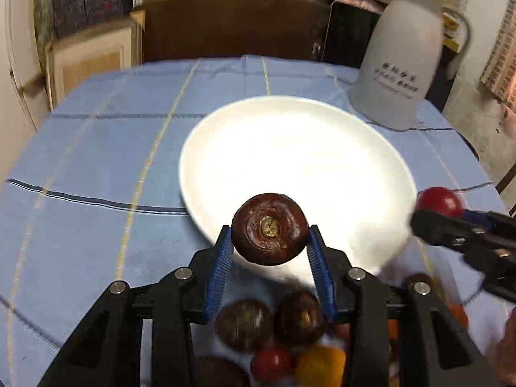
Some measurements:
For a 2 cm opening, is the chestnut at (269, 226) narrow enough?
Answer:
no
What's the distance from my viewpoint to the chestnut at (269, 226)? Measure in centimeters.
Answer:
11.1 cm
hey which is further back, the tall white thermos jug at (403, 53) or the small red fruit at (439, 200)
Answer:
the tall white thermos jug
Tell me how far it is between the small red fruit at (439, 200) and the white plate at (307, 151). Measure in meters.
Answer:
0.182 m
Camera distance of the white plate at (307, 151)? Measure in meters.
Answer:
0.280 m
